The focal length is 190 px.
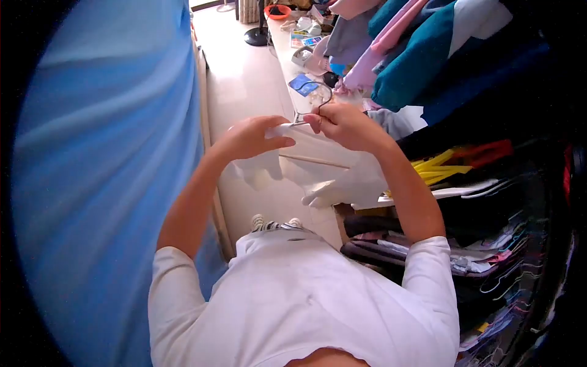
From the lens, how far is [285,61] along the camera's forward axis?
3.563 feet

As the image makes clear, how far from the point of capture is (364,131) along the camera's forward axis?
23.0 cm

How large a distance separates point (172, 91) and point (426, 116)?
84.1 cm

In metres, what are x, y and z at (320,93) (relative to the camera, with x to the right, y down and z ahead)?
(0.137, -0.575, 1.060)

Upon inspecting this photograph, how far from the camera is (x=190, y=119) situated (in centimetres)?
67.4

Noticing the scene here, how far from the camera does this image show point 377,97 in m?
0.434

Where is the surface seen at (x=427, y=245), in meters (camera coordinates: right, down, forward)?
(0.206, 0.095, 0.240)

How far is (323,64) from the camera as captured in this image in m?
1.049

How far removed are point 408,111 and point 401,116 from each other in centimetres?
7.1

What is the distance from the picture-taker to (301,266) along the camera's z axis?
27.2 centimetres

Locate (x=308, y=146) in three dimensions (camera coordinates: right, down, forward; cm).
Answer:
(1.9, -7.9, 37.0)

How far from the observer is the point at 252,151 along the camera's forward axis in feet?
0.964

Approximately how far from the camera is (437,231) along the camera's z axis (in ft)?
0.833

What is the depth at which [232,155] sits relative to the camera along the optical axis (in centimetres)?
28.0
